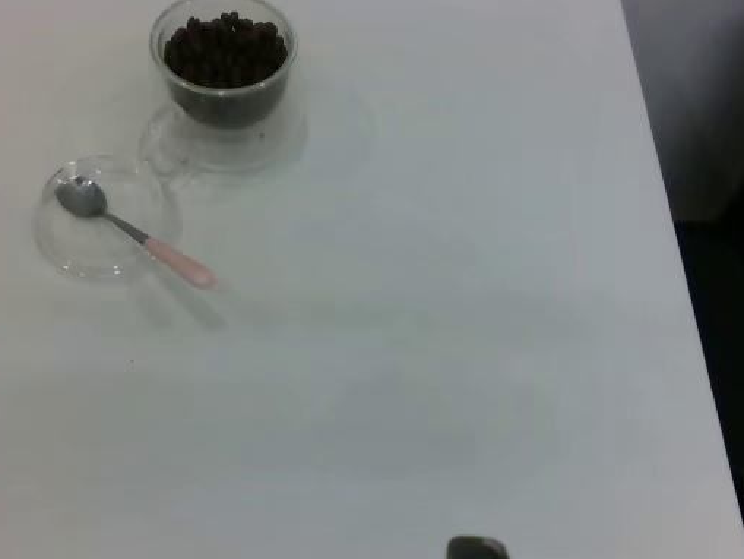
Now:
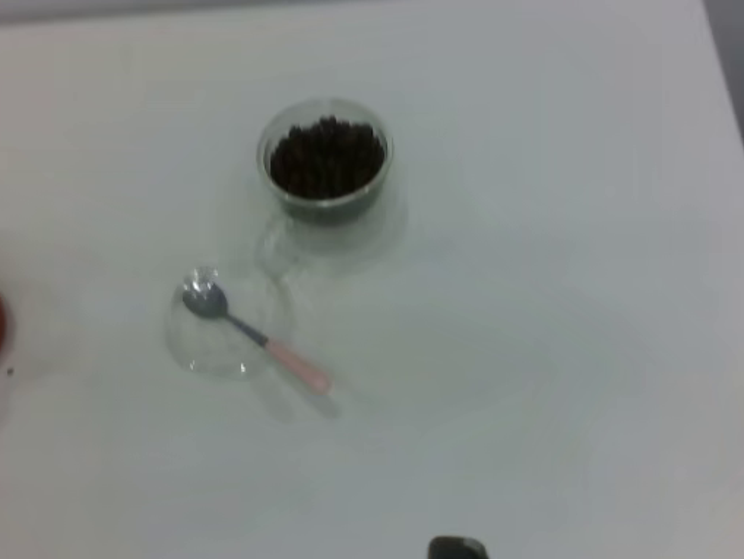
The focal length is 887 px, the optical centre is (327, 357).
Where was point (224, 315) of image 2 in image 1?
[101, 213]
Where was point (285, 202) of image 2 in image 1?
[178, 89]
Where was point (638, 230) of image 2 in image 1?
[539, 166]
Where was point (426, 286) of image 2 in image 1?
[323, 203]
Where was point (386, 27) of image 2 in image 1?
out of view
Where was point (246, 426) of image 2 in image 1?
[117, 330]
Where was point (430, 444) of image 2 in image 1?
[317, 359]
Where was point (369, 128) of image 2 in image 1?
[273, 27]
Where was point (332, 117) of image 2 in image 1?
[234, 14]
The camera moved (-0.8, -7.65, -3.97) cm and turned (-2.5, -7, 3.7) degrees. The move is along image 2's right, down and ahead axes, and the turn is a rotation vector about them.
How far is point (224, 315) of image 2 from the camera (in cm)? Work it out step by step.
Match in image 1: (101, 213)
Lens distortion: small
Corrected for the turn = (101, 213) rotated by (2.5, 7, -3.7) degrees = (202, 188)
Parallax in y = 188 - 315 = -127 px
Pixels from centre = 188 - 357 = -169 px
Depth = (focal length × move down - pixels from centre × move ahead) / parallax = (887 × (-7.65) - (-169) × (-3.97)) / (-127) = (-6785.55 - 670.93) / (-127) = -7456.48 / (-127) = 58.7 cm
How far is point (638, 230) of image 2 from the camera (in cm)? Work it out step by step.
Match in image 1: (539, 166)
Lens distortion: small
Corrected for the turn = (539, 166) rotated by (2.5, 7, -3.7) degrees = (646, 100)
Parallax in y = 100 - 230 = -130 px
Pixels from centre = 100 - 357 = -257 px
Depth = (focal length × move down - pixels from centre × move ahead) / parallax = (887 × (-7.65) - (-257) × (-3.97)) / (-130) = (-6785.55 - 1020.29) / (-130) = -7805.84 / (-130) = 60.0 cm
